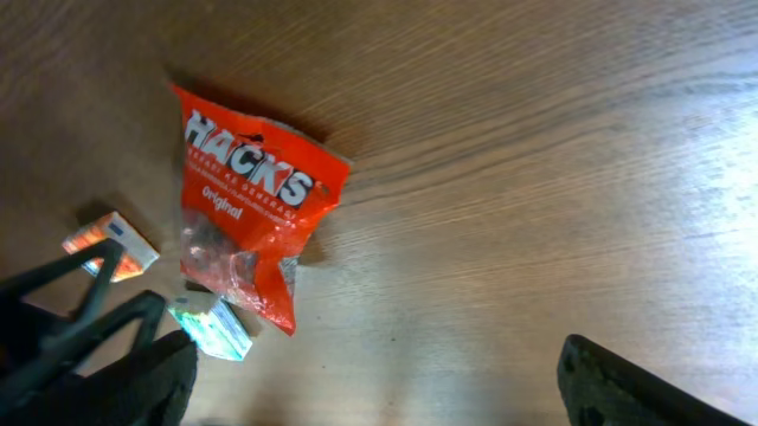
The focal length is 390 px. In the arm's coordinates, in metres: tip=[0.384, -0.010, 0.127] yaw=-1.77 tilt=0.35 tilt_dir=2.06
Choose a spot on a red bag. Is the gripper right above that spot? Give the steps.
Red bag: at (264, 178)
Where the gripper would land: (448, 129)
Gap right in the image ~ -0.093 m
Gap up in the image ~ -0.028 m
Image right, in the arm's axes = (cos(yaw), sin(yaw)) = (cos(-1.77), sin(-1.77)) = (-0.198, -0.980)
Image up, in the arm's axes = (-sin(yaw), cos(yaw)) = (0.980, -0.198)
Move = gap right * image right + gap up * image up = -0.093 * (-0.198, -0.980) + (-0.028) * (0.980, -0.198) = (-0.009, 0.097) m
Goal = tip + move = (0.384, -0.010) + (-0.009, 0.097) = (0.375, 0.087) m
Length of the move = sqrt((-0.009)**2 + 0.097**2) = 0.097 m
Lined up (within 0.02 m)? 0.097 >= 0.02, so no
